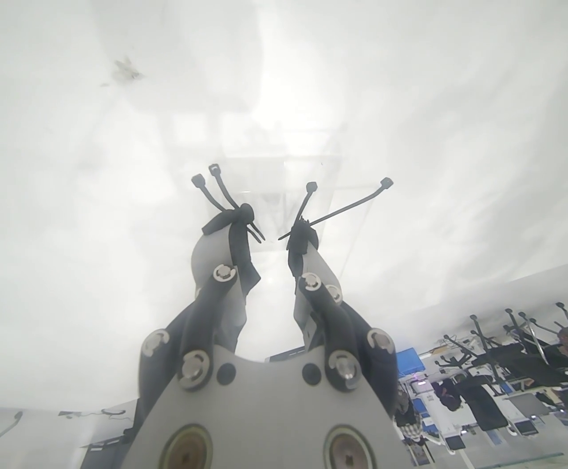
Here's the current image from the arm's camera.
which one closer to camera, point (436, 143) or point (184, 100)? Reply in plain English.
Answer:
point (184, 100)
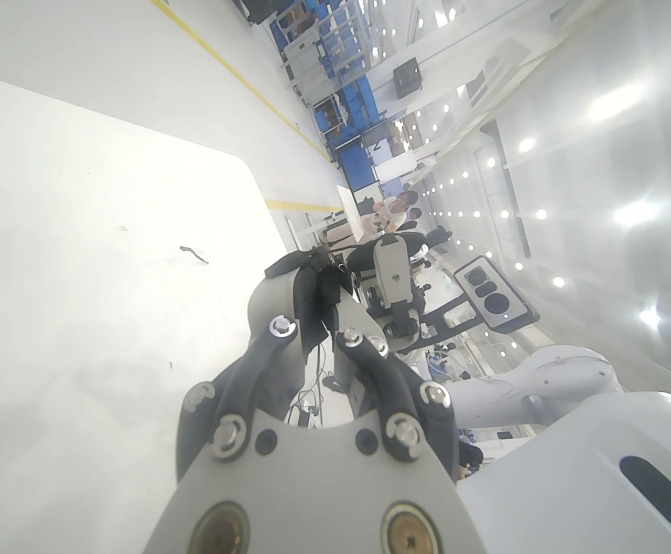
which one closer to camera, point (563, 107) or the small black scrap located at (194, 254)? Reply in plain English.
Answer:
the small black scrap located at (194, 254)
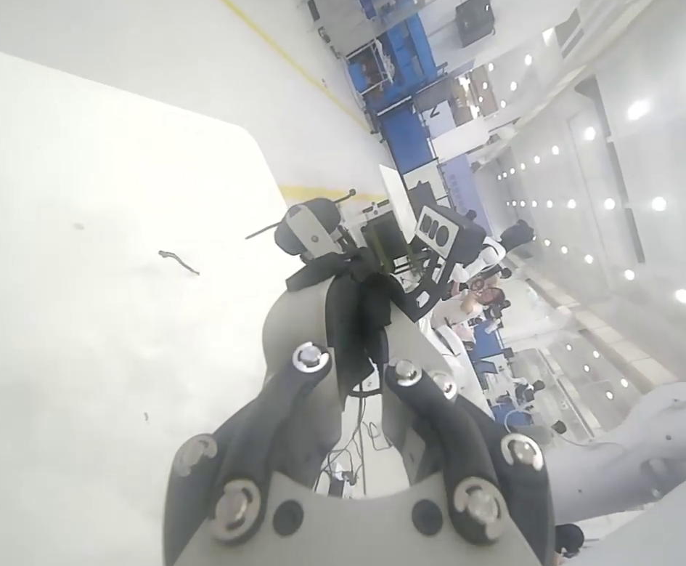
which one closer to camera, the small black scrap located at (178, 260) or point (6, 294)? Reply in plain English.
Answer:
point (6, 294)
